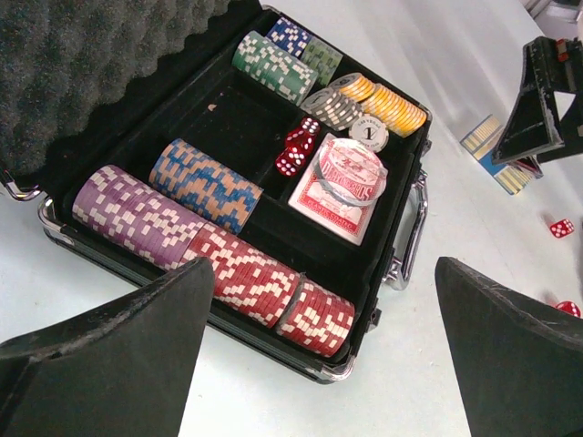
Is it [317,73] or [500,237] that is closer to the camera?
[317,73]

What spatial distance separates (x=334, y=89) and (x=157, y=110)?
6.32 inches

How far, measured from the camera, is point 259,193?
0.266m

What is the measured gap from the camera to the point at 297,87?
34.1cm

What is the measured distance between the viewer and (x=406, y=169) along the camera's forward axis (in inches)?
13.15

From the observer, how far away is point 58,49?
21.7cm

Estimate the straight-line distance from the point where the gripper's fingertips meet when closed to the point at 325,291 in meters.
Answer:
0.106

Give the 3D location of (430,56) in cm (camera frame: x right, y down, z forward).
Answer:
(19.3, -22.5, 52.7)

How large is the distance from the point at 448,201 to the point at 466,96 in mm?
202

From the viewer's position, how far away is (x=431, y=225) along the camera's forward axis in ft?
1.223

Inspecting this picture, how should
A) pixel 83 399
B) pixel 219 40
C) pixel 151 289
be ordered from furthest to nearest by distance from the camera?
pixel 219 40 → pixel 151 289 → pixel 83 399

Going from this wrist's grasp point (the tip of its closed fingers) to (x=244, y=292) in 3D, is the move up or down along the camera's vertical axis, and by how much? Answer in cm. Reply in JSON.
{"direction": "down", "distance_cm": 2.6}

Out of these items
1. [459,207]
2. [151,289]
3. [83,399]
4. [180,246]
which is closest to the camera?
[83,399]

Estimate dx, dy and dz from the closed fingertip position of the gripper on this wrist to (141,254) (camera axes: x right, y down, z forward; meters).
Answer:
(-0.099, 0.003, 0.091)

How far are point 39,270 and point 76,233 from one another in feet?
0.134

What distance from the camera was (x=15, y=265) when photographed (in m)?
0.244

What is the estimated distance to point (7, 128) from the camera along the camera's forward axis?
0.673ft

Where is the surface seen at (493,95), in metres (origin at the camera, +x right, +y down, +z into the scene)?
(0.292, -0.178, 0.539)

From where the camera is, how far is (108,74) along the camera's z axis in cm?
26.2

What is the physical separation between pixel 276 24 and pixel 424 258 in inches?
10.09

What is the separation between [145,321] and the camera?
3.86 inches

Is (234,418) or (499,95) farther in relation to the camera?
(499,95)

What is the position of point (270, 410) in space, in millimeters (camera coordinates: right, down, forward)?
(-13, 121, 249)

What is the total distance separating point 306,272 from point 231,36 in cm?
21.4

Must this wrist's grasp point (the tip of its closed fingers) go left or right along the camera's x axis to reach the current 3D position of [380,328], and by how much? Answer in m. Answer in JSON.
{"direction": "right", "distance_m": 0.059}

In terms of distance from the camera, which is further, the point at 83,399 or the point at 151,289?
the point at 151,289

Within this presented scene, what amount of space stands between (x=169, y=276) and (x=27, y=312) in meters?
0.161
